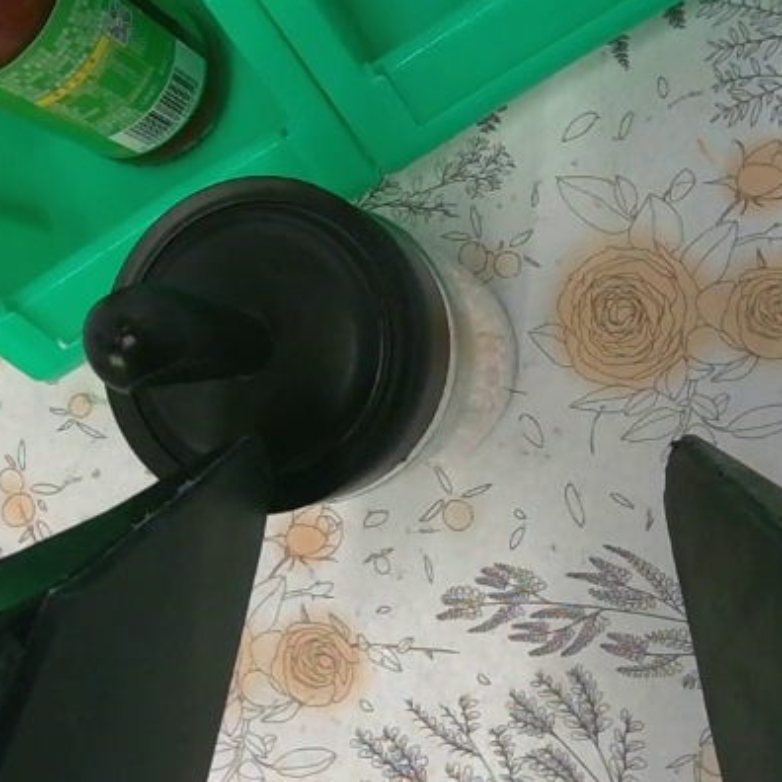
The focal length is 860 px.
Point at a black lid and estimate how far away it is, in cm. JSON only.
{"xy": [265, 332], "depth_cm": 14.5}
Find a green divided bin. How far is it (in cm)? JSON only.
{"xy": [393, 16], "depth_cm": 26.5}
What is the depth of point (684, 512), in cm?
13.8
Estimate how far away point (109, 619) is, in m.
0.087
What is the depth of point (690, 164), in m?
0.247
